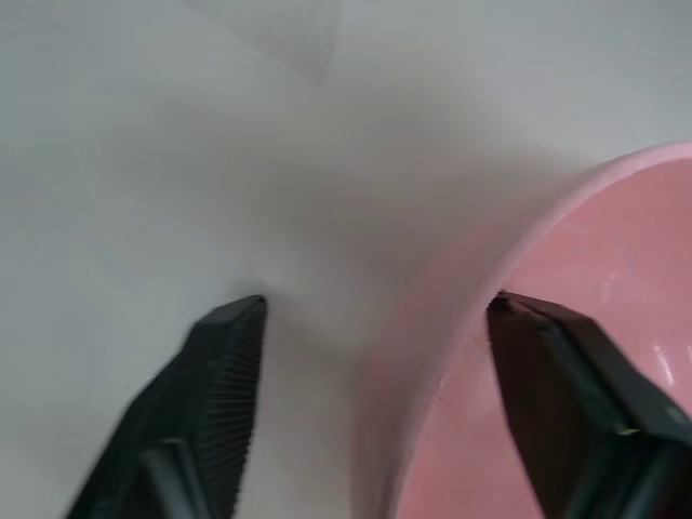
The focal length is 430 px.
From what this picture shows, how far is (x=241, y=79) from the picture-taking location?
10.7 cm

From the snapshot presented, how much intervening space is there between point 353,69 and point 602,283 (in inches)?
3.58

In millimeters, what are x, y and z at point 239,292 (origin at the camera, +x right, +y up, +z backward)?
(-26, -9, -109)

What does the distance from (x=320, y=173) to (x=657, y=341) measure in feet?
0.369

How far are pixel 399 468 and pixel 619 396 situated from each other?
3.4cm

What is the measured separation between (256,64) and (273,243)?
0.150ft

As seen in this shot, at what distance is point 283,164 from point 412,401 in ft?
0.227

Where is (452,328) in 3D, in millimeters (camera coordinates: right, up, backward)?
(20, -12, -77)

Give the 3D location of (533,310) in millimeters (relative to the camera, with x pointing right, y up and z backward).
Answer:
(36, -10, -80)

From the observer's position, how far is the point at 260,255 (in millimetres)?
111

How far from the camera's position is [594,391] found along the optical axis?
63 millimetres

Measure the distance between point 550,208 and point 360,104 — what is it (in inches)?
2.40

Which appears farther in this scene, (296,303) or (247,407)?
(296,303)

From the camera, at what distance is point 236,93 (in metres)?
0.107

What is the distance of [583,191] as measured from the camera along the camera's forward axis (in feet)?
0.255

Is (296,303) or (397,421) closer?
(397,421)

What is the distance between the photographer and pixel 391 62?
0.389 feet

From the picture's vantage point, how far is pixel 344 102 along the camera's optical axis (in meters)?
0.116

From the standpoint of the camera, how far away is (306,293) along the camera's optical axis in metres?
0.114

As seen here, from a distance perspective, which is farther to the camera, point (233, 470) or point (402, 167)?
point (402, 167)

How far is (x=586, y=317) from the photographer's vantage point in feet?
0.248
